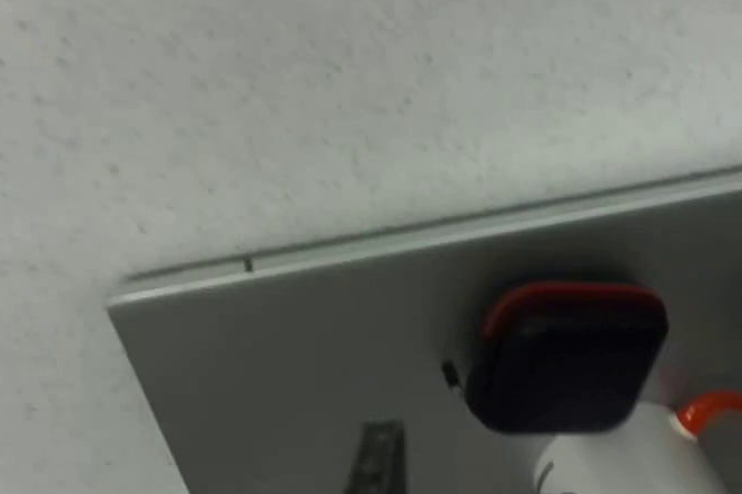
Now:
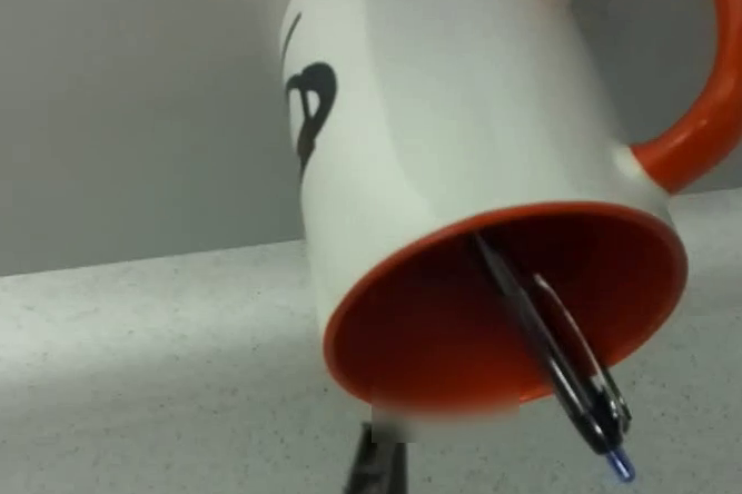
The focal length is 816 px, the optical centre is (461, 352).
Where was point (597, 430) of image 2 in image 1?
out of view
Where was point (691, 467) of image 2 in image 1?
out of view
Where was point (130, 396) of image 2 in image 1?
out of view
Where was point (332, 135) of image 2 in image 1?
out of view
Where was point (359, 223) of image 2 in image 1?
out of view
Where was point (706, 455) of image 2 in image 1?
out of view
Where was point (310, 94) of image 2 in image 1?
out of view
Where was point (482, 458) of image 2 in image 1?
out of view
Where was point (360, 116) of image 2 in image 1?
out of view
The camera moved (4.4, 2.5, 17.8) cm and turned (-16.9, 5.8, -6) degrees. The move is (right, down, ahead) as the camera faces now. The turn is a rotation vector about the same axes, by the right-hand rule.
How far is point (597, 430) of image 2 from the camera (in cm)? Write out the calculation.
In image 1: out of view, so can't triangulate
Estimated depth ≈ 20.5 cm
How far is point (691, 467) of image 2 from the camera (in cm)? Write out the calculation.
In image 1: out of view, so can't triangulate
Estimated depth ≈ 40.4 cm
